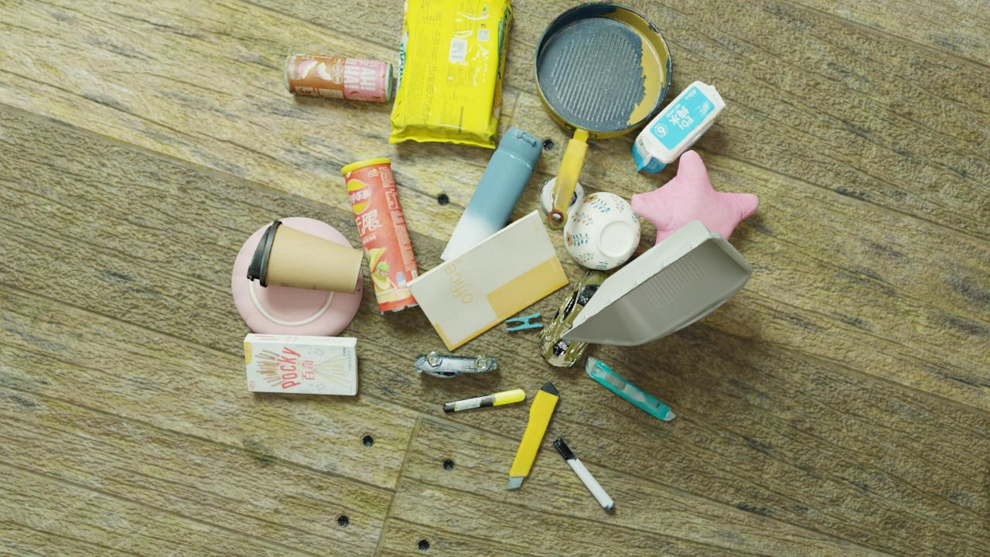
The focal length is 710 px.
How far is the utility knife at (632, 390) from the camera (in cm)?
105.8
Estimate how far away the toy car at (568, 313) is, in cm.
104.2
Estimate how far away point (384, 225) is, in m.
0.978
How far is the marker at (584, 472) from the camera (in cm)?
105.4
